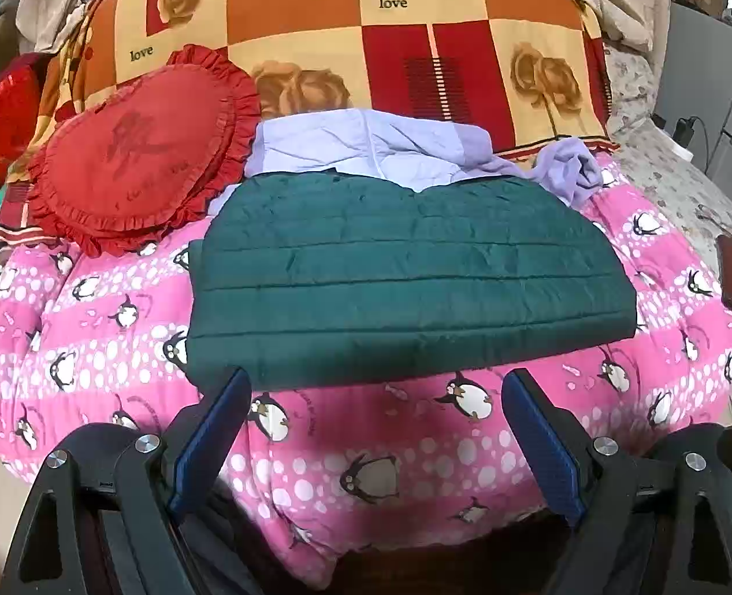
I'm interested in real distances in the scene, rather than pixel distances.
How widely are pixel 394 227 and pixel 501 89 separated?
1.580ft

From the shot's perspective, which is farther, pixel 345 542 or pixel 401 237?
pixel 401 237

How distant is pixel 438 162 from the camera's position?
21.86 inches

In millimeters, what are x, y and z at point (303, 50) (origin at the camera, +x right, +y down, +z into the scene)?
(-117, -448, 530)

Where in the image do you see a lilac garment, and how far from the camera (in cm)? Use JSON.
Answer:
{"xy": [381, 147], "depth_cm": 55.3}

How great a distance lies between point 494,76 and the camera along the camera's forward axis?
22.45 inches

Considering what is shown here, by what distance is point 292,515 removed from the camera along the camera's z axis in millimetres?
250

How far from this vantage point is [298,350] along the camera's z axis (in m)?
0.267

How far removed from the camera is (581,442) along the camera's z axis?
7.2 centimetres

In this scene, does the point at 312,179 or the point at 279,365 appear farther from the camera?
the point at 312,179

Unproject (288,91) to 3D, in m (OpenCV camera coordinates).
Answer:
(-0.143, -0.369, 0.553)

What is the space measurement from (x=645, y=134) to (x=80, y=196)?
1.254m

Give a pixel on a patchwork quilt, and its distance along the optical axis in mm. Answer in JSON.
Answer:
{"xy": [381, 37], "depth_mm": 533}

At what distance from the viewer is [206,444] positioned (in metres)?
0.081

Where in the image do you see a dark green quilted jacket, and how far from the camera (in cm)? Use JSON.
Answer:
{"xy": [410, 274], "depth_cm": 30.3}

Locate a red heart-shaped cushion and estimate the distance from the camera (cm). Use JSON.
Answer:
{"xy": [144, 159], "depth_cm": 44.1}

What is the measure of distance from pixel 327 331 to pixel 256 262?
9.4 centimetres

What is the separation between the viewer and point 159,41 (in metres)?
0.477

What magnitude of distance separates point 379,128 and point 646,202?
506mm

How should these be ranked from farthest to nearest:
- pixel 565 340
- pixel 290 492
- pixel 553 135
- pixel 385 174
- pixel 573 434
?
pixel 553 135 > pixel 385 174 > pixel 565 340 > pixel 290 492 > pixel 573 434

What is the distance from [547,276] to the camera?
1.031 feet

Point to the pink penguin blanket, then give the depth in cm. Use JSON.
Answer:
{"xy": [370, 448], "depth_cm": 25.9}
